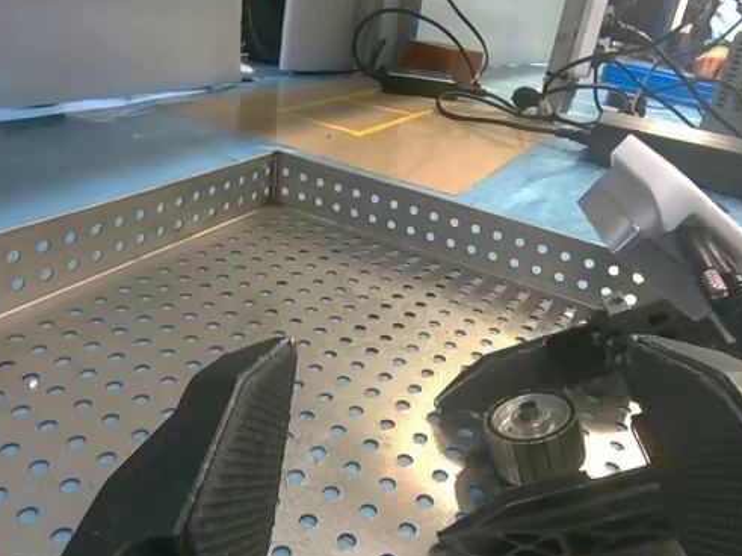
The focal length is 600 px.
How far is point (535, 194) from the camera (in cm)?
54.2
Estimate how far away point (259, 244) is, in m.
0.378
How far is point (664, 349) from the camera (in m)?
0.095
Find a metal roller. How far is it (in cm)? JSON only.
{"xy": [534, 434], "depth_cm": 21.6}
